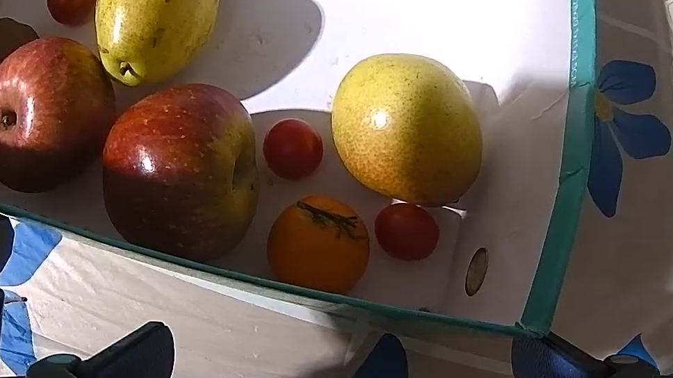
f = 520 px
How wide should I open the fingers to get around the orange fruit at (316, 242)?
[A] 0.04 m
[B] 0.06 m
[A]

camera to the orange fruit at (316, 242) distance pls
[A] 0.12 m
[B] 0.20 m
[B]

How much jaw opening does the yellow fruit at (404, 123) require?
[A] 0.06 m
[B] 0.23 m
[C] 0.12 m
[A]

